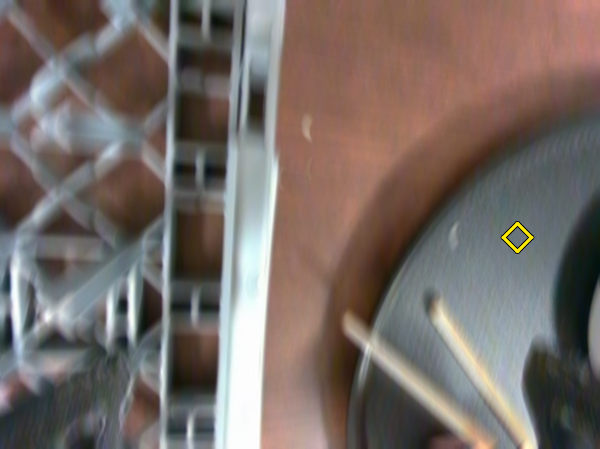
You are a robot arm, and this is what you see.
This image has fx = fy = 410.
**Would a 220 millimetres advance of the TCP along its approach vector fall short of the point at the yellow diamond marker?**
no

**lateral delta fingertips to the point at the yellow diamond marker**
112 millimetres right

